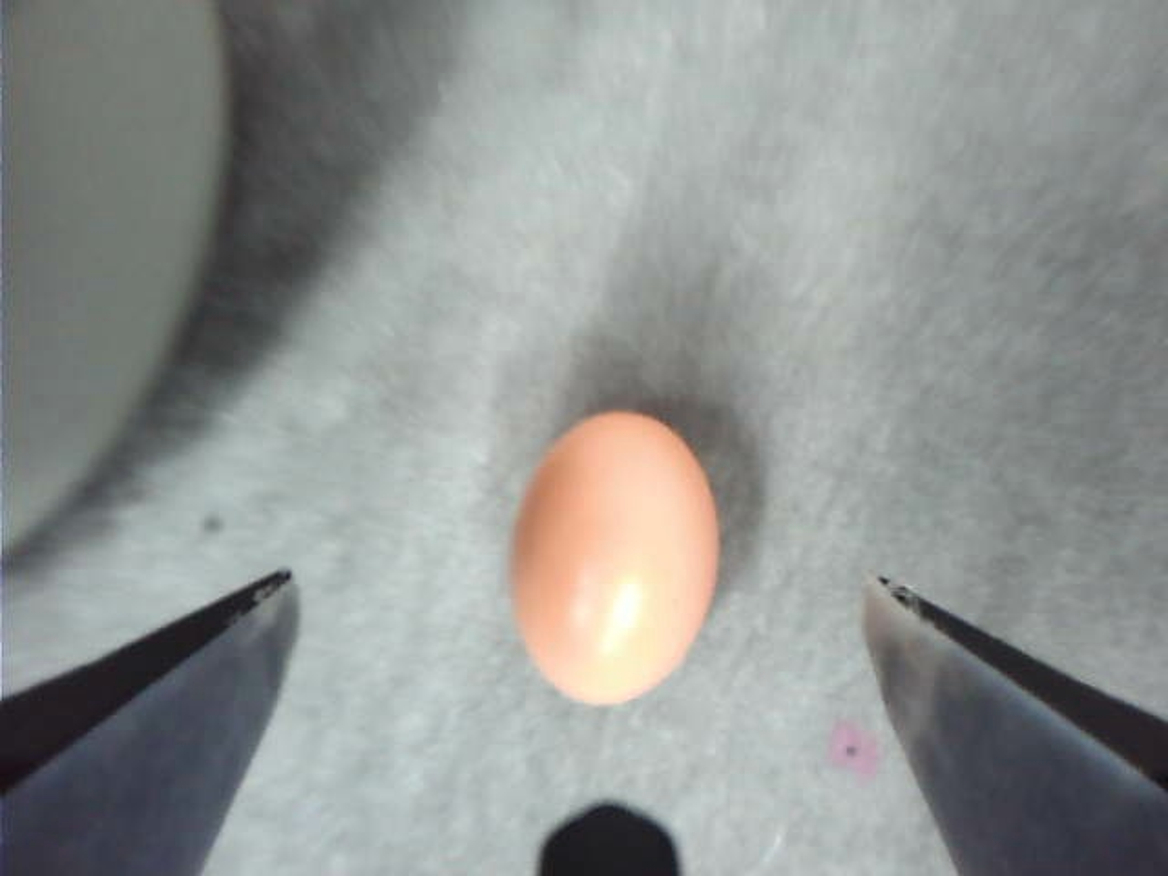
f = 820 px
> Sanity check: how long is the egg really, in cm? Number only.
5.9
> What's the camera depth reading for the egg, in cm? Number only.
15.8
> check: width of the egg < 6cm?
yes
